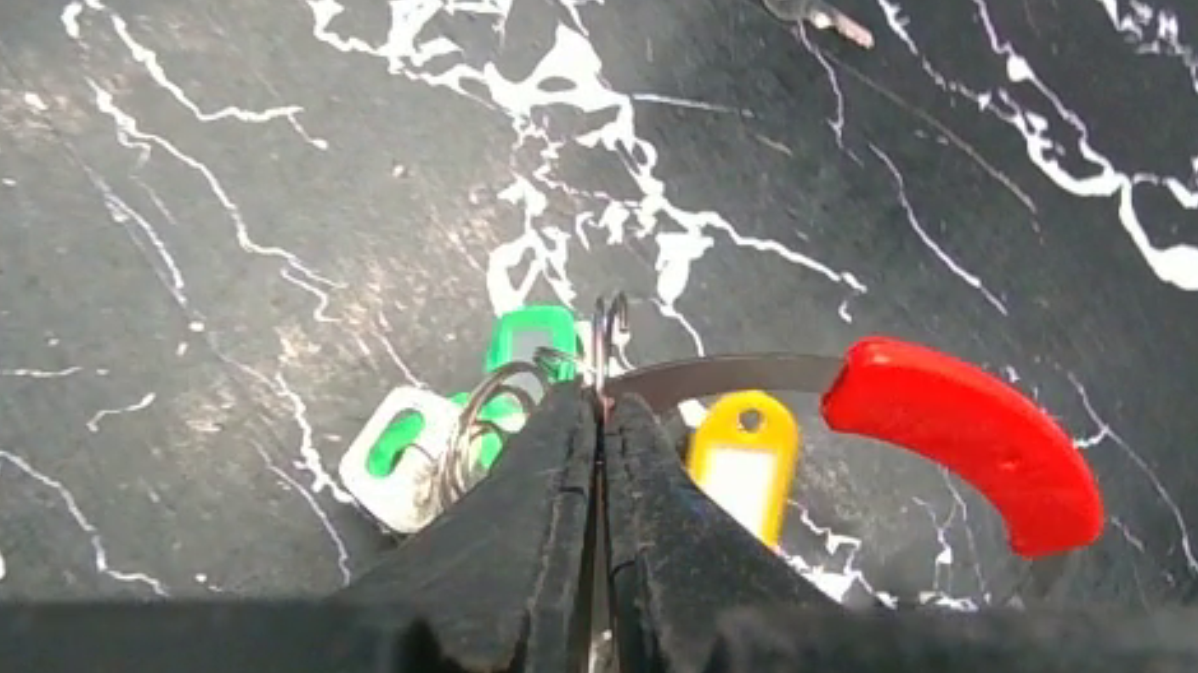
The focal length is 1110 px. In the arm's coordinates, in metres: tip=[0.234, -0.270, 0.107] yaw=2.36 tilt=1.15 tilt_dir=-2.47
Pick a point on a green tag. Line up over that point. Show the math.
Green tag: pixel (526, 342)
Where the gripper would land: (491, 469)
Gap right in the image: about 0.007 m
Gap up in the image: about 0.027 m
Image right, in the arm's axes = (cos(yaw), sin(yaw)) = (cos(2.36), sin(2.36)) = (-0.710, 0.704)
Image up, in the arm's axes = (-sin(yaw), cos(yaw)) = (-0.704, -0.710)
Move = gap right * image right + gap up * image up = 0.007 * (-0.710, 0.704) + 0.027 * (-0.704, -0.710) = (-0.024, -0.014) m
New position = tip + move = (0.234, -0.270) + (-0.024, -0.014) = (0.210, -0.284) m
Length of the move = sqrt((-0.024)^2 + (-0.014)^2) = 0.028 m
Lined up before moving (within 0.02 m)? 0.028 >= 0.02, so no
